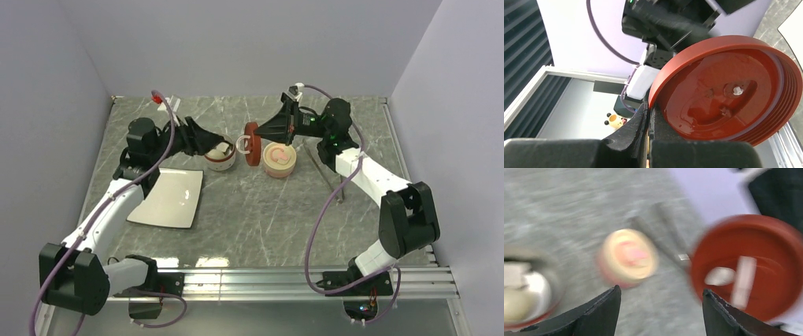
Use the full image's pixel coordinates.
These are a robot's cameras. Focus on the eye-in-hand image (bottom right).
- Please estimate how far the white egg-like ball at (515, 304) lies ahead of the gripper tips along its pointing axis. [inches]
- The white egg-like ball at (515, 304): 2.0 in.
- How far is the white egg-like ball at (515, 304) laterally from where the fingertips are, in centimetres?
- Approximately 20.2 cm left.
